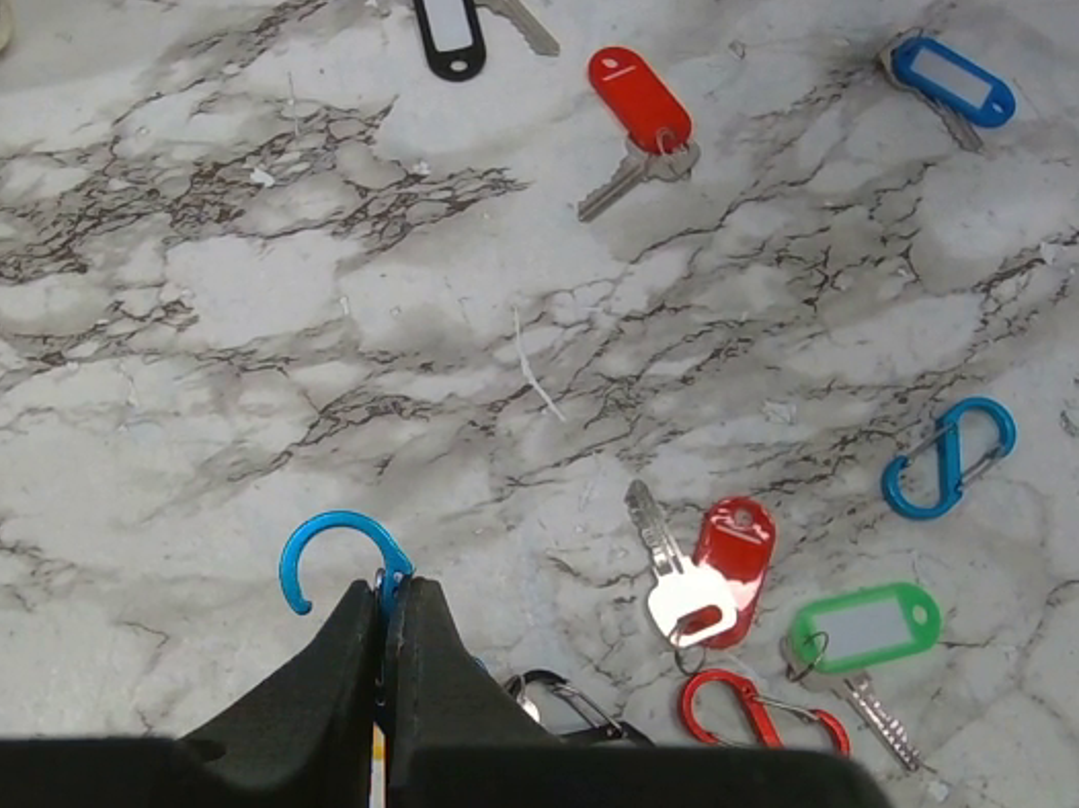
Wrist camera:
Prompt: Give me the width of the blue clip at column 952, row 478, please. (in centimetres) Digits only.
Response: 1.9

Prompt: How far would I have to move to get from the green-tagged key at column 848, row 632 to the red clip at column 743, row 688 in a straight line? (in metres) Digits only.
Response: 0.039

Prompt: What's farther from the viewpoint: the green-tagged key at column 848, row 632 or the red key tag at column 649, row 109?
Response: red key tag

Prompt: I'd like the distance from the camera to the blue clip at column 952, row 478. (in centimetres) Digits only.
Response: 25.5

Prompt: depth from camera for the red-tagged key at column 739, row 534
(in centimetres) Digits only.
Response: 25.0

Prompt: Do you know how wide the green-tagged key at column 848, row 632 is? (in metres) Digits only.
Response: 0.023

